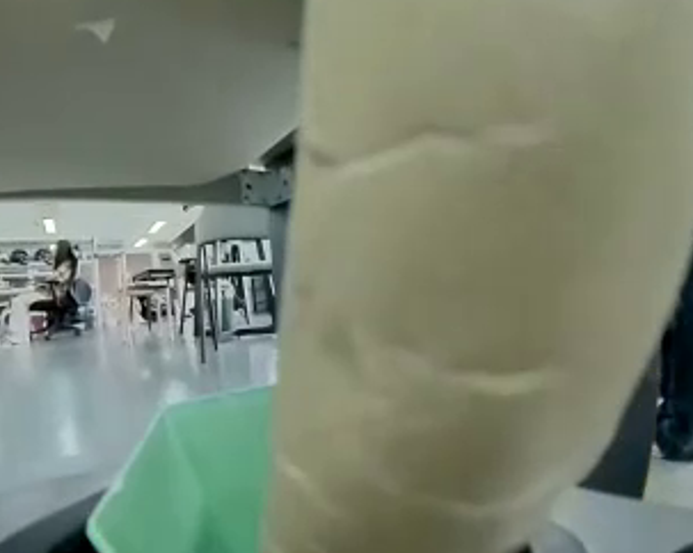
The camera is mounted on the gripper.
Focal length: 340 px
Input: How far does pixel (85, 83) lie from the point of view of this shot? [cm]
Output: approx. 10.3 centimeters
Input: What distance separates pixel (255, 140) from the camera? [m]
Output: approx. 0.204 meters
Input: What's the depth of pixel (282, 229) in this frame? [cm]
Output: approx. 44.2 centimeters
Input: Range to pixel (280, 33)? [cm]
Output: approx. 12.5 centimeters
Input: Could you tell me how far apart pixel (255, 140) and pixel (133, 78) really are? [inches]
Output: approx. 3.7 inches
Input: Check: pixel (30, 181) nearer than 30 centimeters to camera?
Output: yes
